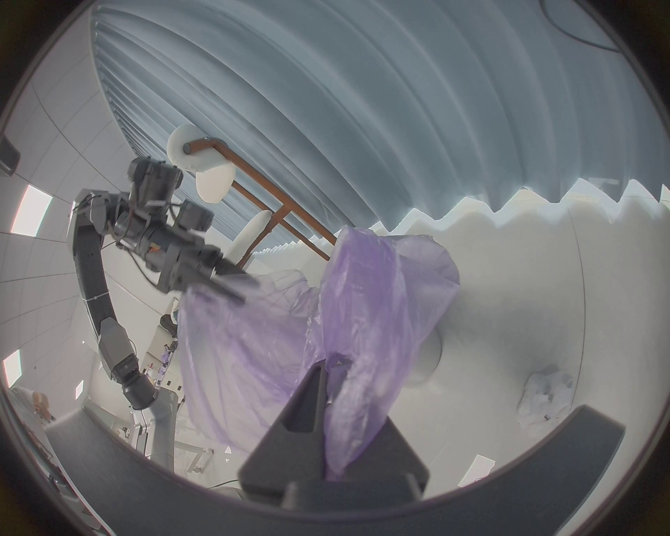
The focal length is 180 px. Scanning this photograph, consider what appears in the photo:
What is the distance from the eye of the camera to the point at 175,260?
15.4cm

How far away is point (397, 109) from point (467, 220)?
0.385 meters

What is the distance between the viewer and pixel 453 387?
28.4 cm

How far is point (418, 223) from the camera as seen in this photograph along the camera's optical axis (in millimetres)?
650

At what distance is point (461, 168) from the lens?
0.433 m

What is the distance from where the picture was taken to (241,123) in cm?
55.3

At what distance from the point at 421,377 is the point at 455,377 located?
0.077 metres

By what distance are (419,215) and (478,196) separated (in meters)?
0.238

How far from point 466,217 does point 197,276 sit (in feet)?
2.240

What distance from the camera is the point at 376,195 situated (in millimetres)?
616

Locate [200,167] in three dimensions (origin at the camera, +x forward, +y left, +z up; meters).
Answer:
(0.333, 0.318, 0.240)

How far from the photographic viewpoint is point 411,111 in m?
0.345

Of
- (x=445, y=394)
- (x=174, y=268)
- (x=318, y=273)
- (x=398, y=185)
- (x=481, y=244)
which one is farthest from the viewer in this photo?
(x=318, y=273)

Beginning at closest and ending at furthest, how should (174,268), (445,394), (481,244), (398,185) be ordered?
(174,268) → (445,394) → (481,244) → (398,185)

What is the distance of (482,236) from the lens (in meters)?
0.420

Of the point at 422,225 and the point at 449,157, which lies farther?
the point at 422,225

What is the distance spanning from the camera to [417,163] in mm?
438

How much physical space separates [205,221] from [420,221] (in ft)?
2.244

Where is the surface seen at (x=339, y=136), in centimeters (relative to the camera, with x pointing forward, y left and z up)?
(48.6, -1.5, 40.7)

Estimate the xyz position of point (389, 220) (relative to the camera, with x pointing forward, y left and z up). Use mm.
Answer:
(673, -214, 187)

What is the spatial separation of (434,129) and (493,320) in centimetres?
49.4

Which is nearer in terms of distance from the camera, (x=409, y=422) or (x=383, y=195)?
(x=409, y=422)

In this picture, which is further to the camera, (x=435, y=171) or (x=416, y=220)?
(x=416, y=220)
